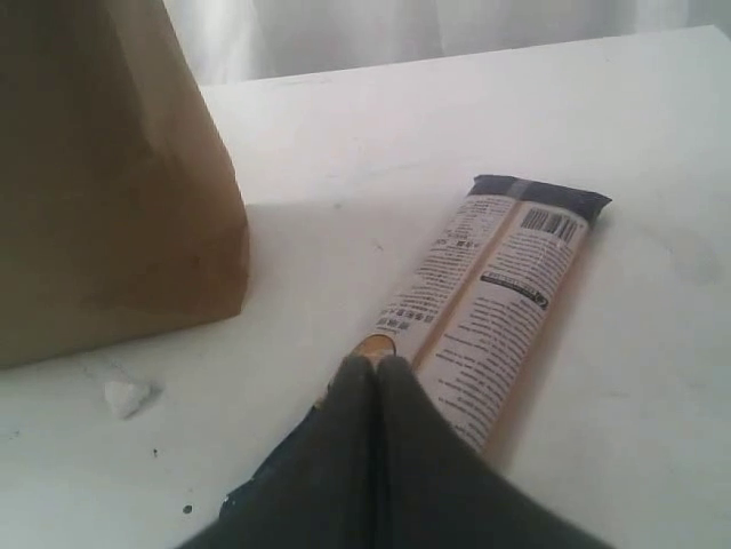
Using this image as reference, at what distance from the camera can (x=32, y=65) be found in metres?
0.248

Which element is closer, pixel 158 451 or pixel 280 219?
pixel 158 451

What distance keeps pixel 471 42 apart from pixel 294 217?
1.372ft

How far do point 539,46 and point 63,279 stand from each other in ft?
1.914

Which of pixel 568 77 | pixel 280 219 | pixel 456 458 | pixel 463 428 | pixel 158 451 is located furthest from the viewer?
pixel 568 77

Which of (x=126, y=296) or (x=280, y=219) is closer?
(x=126, y=296)

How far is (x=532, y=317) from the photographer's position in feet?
1.025

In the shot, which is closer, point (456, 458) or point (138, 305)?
point (456, 458)

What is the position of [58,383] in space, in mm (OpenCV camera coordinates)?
(-193, 85, 359)

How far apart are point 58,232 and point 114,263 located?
1.39 inches

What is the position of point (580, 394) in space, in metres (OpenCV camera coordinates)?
(0.111, 0.075, 0.293)

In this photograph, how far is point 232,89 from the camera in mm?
727

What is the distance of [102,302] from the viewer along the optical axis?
0.340 meters

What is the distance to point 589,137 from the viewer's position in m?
0.490

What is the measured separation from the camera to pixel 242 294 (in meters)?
0.395

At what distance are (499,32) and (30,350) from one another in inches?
24.97

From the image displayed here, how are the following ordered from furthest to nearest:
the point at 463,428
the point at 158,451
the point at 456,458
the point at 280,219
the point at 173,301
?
the point at 280,219 > the point at 173,301 > the point at 158,451 > the point at 463,428 > the point at 456,458

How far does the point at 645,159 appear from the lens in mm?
449

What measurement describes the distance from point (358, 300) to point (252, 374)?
0.083 metres

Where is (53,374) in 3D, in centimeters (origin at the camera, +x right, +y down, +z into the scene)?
(-20.1, 8.0, 36.6)

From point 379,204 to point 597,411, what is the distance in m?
0.239

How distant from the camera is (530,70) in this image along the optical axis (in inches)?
24.60

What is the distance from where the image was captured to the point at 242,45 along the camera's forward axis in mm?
801
